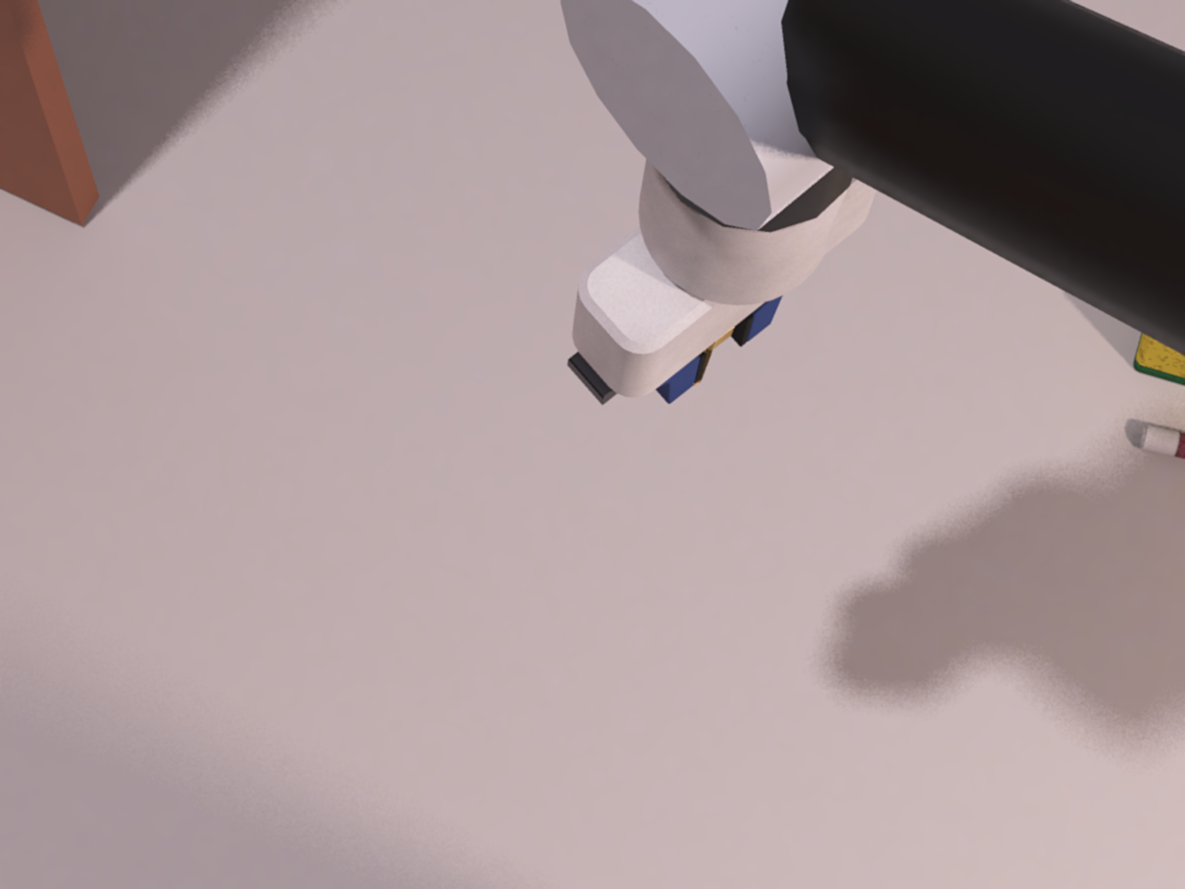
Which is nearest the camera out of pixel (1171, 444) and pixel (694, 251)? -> pixel (694, 251)
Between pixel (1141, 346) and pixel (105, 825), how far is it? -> 42.5 cm
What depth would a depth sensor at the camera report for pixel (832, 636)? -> 118.8 cm
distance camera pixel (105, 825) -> 116.0 cm
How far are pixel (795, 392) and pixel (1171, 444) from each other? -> 14.3 cm
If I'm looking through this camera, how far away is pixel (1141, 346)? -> 121.0 cm
